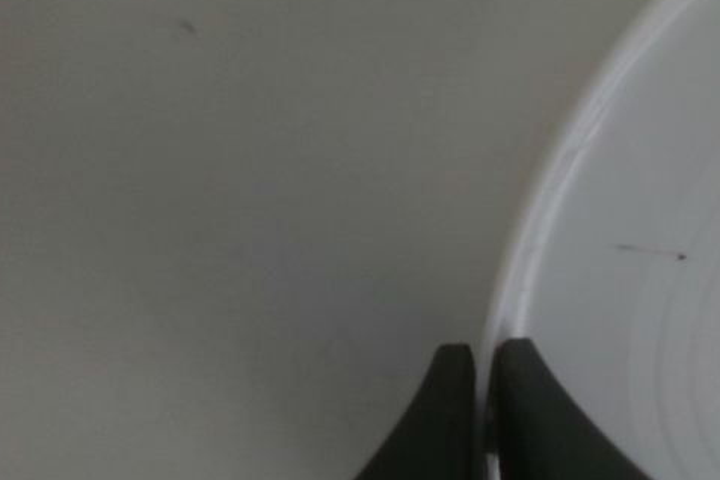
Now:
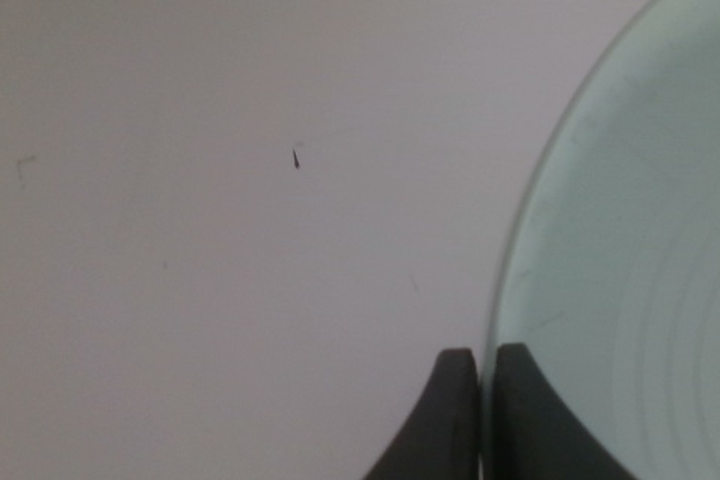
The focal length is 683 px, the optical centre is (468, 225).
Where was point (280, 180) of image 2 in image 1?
out of view
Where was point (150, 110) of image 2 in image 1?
out of view
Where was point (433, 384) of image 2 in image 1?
on the gripper
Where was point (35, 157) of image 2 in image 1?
out of view
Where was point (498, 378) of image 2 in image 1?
on the gripper
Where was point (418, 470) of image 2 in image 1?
on the gripper
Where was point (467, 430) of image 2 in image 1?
on the gripper
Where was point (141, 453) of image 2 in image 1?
out of view
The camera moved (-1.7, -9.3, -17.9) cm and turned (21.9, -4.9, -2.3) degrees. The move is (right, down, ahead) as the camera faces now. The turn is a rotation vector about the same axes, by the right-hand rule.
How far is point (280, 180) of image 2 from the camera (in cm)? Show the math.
Match in image 1: out of view, so can't triangulate
Estimated depth ≈ 30.4 cm
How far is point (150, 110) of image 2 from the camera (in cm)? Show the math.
Match in image 1: out of view, so can't triangulate
Estimated depth ≈ 29.8 cm
